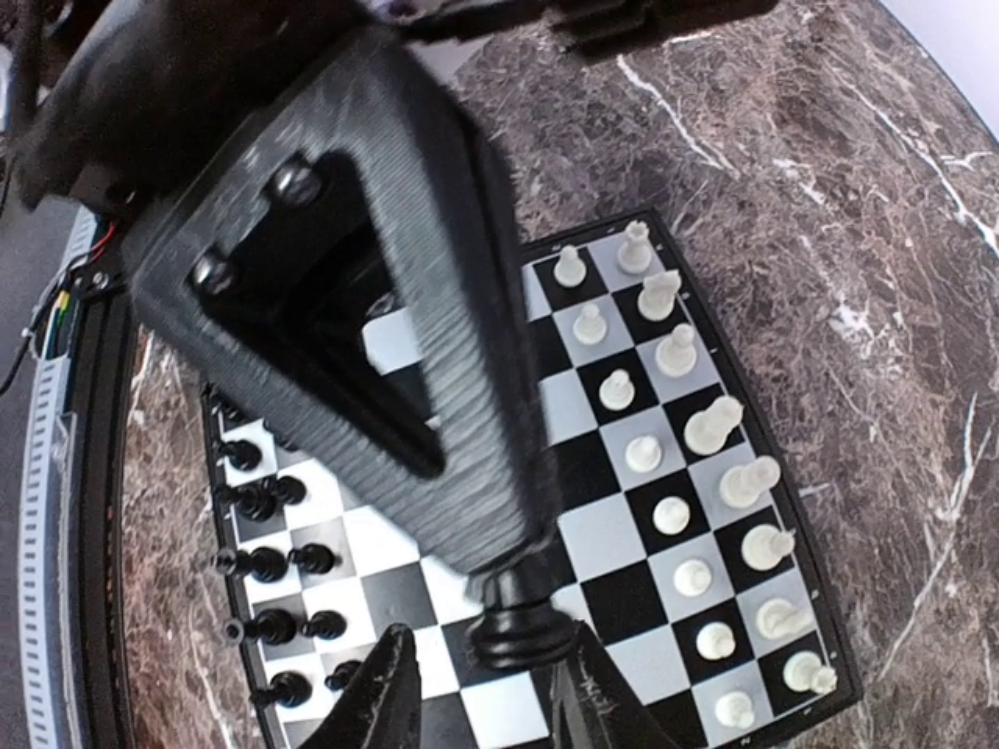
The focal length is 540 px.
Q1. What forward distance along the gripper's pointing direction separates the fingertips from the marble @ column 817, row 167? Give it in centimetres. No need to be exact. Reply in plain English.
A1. The forward offset of the marble @ column 817, row 167 from the gripper's fingertips along the approach axis is 26 cm.

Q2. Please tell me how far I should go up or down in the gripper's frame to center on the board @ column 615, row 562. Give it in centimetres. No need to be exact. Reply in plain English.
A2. The gripper's vertical error to the board @ column 615, row 562, expressed in its own frame, is 8 cm down.

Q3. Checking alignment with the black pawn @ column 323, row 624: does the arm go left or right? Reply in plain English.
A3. Measured against the claw, the black pawn @ column 323, row 624 lies left.

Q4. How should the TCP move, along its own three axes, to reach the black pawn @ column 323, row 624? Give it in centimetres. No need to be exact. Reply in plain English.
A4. The fingertips will meet the black pawn @ column 323, row 624 after a gripper-frame move of 8 cm to the left, 11 cm down and 9 cm forward.

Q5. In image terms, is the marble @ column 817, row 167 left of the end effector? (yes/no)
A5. No.

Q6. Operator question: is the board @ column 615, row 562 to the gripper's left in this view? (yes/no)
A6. No.

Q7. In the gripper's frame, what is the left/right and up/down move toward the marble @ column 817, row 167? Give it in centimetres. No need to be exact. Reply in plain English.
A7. To center the marble @ column 817, row 167 on the tool axis, the gripper moves 22 cm to the right and 9 cm up.

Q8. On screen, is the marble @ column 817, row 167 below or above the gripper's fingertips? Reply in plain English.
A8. The marble @ column 817, row 167 appears above the gripper's fingertips in the shot.

